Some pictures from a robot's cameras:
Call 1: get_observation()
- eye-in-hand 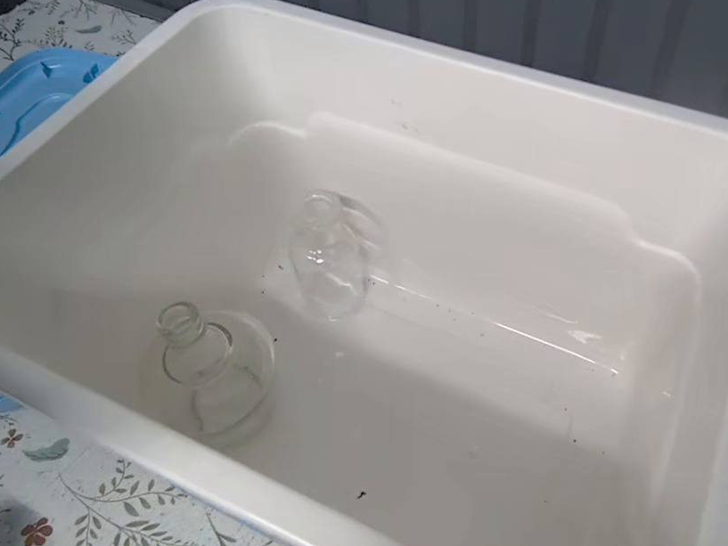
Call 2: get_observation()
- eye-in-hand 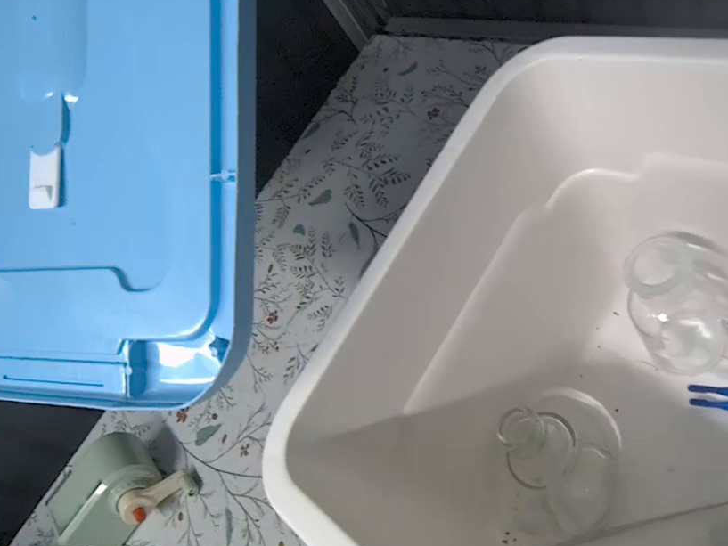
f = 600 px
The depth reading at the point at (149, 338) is 0.280 m.
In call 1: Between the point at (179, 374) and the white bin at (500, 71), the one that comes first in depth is the white bin at (500, 71).
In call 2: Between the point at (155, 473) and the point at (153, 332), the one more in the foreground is the point at (153, 332).
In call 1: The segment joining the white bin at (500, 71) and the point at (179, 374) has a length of 0.229 m.
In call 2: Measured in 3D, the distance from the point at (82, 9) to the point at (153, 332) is 0.144 m.
